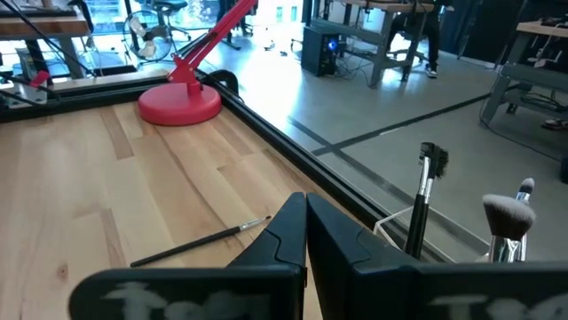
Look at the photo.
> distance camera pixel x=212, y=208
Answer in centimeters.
32.9 cm
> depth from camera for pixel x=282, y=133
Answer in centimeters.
44.6 cm
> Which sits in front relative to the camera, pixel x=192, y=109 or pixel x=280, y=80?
pixel x=192, y=109
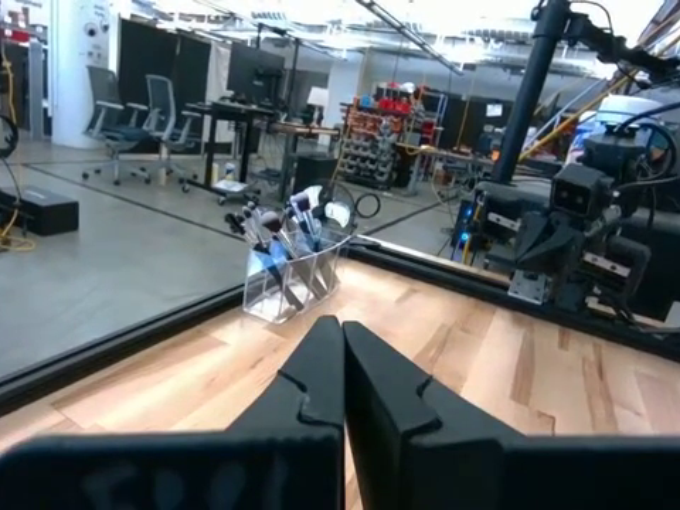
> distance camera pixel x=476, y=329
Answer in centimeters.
46.7 cm
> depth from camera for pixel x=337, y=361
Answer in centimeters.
8.1 cm
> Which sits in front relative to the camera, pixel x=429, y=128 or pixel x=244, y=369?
pixel x=244, y=369
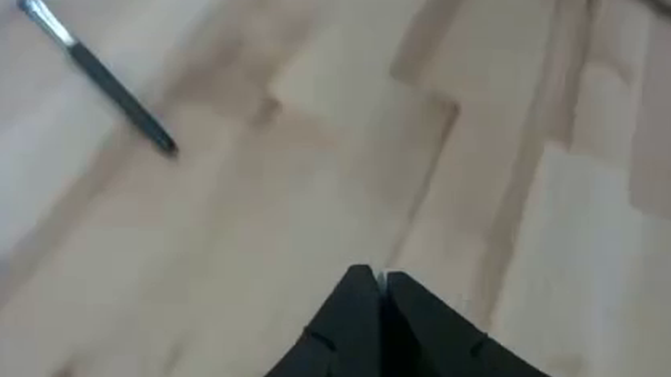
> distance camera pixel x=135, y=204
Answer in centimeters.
21.2 cm
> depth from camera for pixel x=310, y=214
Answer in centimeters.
21.9 cm
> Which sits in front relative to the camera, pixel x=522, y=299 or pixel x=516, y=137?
pixel x=522, y=299
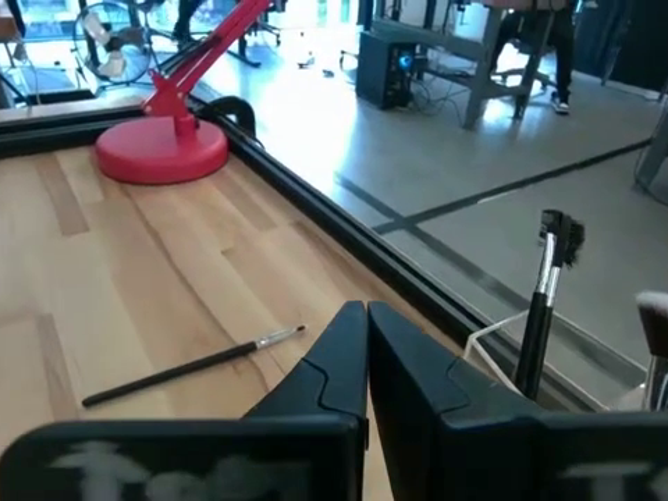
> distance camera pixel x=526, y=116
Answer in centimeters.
350.5 cm
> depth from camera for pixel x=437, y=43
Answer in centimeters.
327.8 cm
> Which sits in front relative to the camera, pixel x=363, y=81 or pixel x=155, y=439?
pixel x=155, y=439
